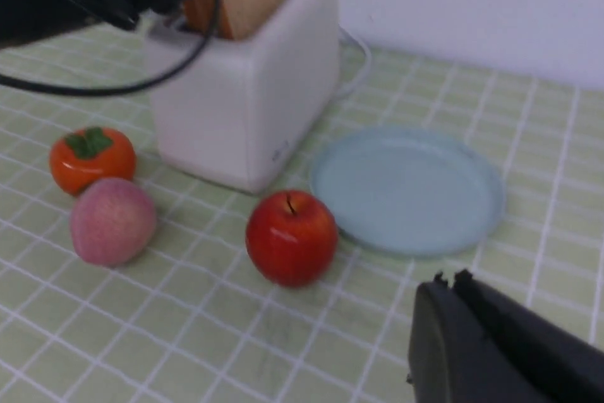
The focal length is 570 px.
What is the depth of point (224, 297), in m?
0.50
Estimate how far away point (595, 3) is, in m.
0.65
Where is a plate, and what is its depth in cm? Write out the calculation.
Location: (412, 192)
Endpoints: (310, 171), (504, 210)
Apparent size = √((504 - 310)² + (210 - 171)²) = 198 px
Real size ≈ 18.5 cm
Distance = focal length · real size / apparent size = 570 · 18.5 / 198 = 53.3 cm
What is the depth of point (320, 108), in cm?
64.9
